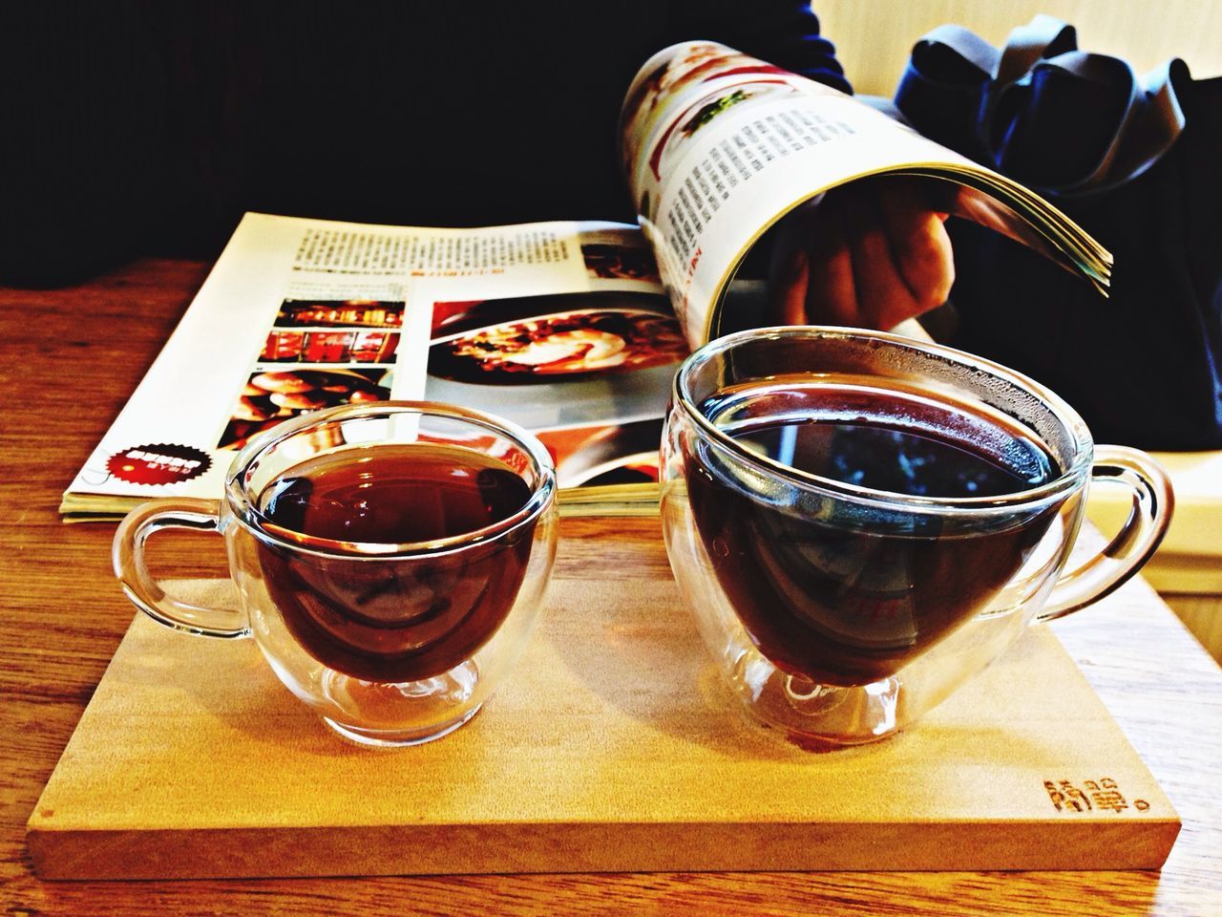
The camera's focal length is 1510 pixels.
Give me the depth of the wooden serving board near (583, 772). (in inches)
Somewhere near 13.7 in.

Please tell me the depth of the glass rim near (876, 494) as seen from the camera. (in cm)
Depth: 31.3 cm.

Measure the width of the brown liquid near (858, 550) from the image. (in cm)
Maybe 8.0 cm.

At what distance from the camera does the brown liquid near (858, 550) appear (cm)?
About 32.4 cm.

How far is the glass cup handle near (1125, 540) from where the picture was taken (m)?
I'd say 0.369 m.

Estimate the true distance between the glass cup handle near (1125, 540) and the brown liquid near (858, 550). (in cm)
~8.5 cm

